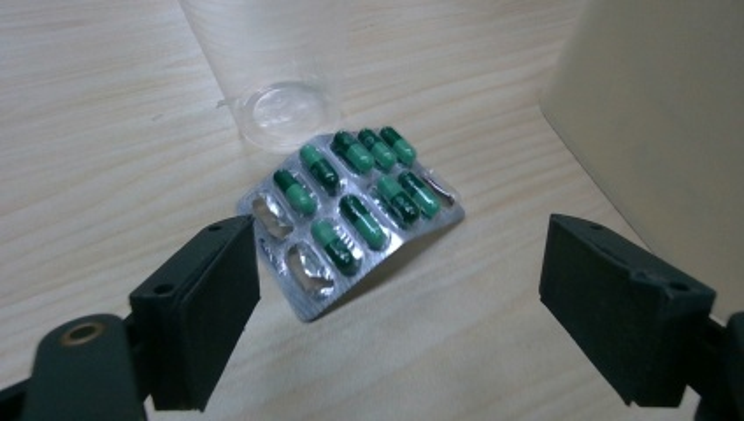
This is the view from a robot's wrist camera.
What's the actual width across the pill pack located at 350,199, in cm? Looks like 8 cm.
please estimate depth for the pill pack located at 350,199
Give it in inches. Roughly 5 in.
